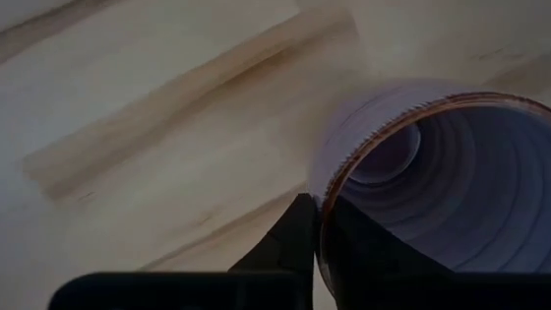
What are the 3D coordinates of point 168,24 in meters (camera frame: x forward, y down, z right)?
(0.164, -0.067, -0.054)

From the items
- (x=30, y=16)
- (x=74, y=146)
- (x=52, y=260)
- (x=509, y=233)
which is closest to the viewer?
(x=509, y=233)

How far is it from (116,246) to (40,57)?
114 millimetres

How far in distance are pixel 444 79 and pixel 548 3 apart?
0.077 m

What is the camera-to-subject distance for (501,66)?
19.4 centimetres

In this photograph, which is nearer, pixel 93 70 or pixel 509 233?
pixel 509 233

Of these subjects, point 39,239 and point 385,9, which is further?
point 39,239

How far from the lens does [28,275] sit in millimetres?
202

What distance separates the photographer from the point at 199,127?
0.604 ft

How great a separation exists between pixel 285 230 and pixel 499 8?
198 mm

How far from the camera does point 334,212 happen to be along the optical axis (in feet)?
0.287

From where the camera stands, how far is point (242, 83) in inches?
7.02

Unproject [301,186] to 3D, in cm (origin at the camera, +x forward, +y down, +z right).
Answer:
(20.5, 2.0, 1.7)

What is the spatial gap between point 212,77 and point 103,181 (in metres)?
0.087

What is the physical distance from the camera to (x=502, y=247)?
120mm

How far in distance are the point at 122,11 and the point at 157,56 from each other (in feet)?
0.084

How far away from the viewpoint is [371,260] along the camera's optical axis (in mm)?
62

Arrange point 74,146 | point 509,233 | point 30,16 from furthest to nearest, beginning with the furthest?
point 74,146, point 30,16, point 509,233

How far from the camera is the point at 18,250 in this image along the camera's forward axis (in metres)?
0.196

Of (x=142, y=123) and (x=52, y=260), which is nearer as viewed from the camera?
(x=142, y=123)

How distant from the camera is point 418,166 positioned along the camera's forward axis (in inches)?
6.66

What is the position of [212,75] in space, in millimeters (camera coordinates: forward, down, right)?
(175, -43, -34)

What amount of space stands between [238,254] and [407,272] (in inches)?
6.86
